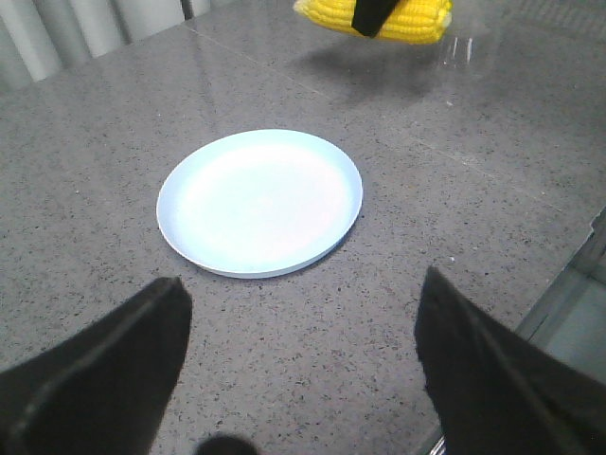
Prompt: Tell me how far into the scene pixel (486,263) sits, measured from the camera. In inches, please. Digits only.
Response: 14.5

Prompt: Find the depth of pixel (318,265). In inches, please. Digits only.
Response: 14.9

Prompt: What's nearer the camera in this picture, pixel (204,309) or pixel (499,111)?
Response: pixel (204,309)

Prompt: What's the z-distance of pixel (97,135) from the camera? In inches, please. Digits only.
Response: 21.0

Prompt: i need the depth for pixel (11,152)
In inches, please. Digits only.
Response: 20.6

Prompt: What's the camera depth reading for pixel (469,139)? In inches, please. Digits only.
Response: 18.8

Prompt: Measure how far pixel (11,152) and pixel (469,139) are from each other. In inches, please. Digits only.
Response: 19.6

